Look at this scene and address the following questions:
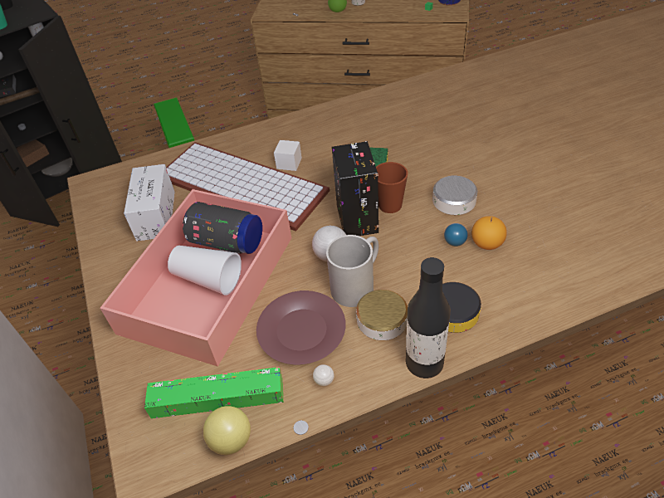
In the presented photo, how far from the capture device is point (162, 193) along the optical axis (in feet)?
3.78

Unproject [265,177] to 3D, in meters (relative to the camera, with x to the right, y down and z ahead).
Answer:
(-0.140, -0.151, 1.245)

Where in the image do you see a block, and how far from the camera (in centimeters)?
(287, 155), 125.2 centimeters

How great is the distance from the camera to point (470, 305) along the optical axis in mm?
963

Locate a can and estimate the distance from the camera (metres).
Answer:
[382,314], 0.962 metres

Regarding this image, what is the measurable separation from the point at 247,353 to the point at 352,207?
32.0 cm

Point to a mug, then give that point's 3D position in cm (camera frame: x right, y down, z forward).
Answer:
(353, 278), at (3.6, 4.8, 96.4)

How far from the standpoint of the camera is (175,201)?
1.24 meters

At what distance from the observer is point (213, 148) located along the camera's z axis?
1.33 m

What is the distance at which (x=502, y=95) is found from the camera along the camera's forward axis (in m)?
1.42

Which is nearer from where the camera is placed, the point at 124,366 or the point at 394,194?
the point at 124,366

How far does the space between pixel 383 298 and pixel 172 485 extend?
0.43 meters

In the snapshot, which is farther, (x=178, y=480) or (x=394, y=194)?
(x=394, y=194)

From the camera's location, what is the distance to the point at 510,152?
4.166 ft

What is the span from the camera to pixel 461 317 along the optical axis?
94.7 cm

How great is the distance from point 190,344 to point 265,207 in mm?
297

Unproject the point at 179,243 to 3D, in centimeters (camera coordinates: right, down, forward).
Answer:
(-29.2, -1.0, 113.7)

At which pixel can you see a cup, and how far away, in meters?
(391, 192), 1.118 meters

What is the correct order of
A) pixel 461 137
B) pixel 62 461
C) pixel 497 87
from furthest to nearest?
1. pixel 62 461
2. pixel 497 87
3. pixel 461 137

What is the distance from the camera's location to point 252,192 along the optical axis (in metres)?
1.22

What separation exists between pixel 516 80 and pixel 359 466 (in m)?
1.15
